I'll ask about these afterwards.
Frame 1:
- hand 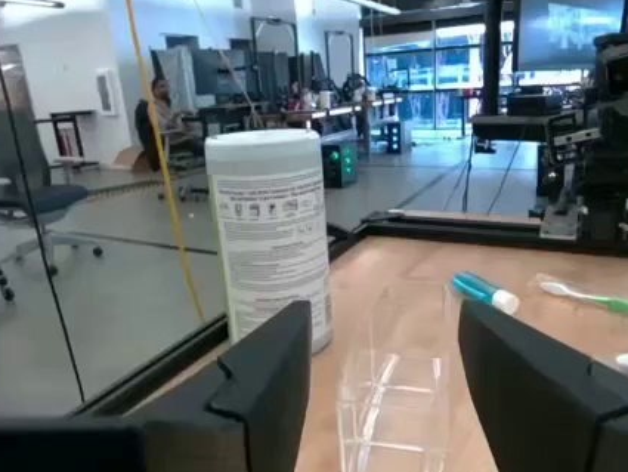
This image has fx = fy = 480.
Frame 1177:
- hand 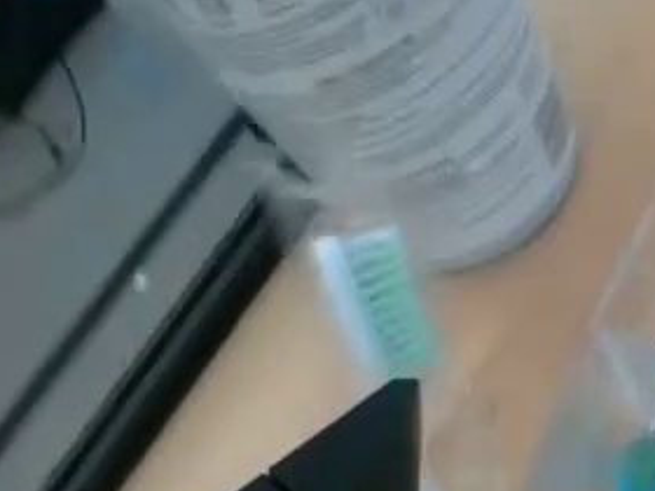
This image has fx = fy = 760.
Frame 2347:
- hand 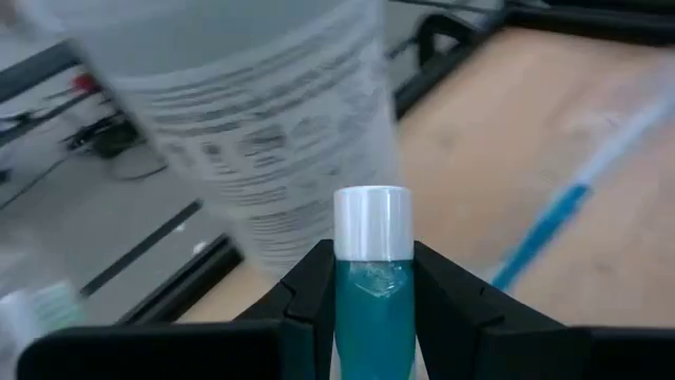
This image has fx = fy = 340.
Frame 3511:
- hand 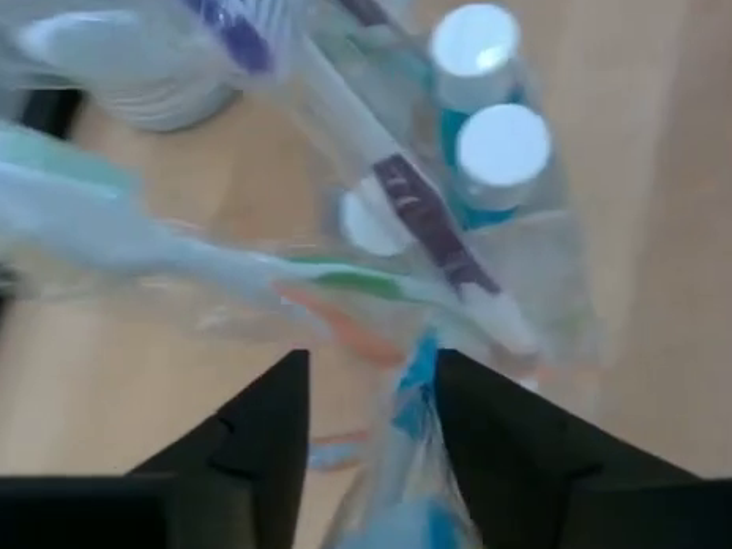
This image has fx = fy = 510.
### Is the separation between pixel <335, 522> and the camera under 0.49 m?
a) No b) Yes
b) Yes

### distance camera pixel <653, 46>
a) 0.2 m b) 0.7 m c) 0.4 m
a) 0.2 m

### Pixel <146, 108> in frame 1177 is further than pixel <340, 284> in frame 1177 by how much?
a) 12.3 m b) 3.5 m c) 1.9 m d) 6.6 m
c) 1.9 m

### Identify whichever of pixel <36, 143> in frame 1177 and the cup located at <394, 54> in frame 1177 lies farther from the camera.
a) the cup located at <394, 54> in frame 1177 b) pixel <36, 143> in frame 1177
b) pixel <36, 143> in frame 1177

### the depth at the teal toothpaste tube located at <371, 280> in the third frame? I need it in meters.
0.1 m

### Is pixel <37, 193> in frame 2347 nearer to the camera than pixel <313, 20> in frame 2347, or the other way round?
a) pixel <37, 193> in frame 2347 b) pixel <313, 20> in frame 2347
b) pixel <313, 20> in frame 2347

